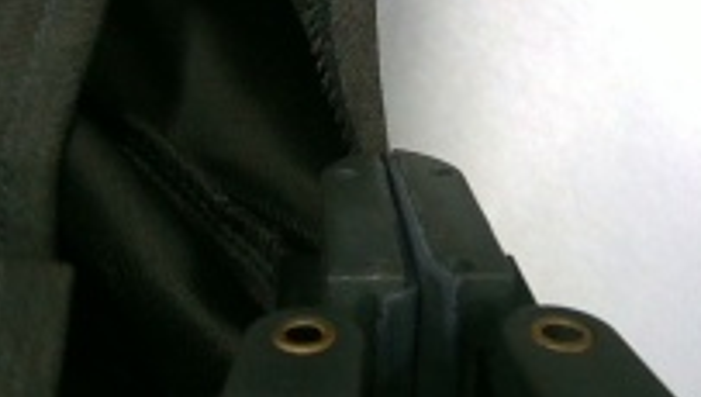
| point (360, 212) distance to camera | 9.7 cm |
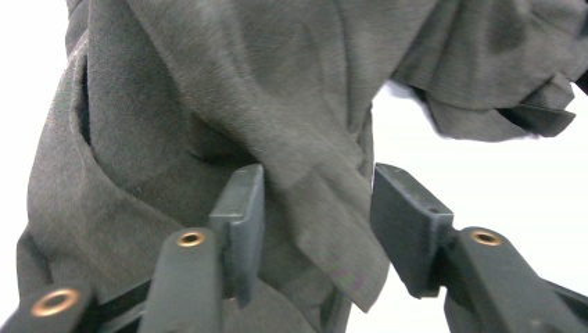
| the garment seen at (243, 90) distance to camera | 11.3 cm |
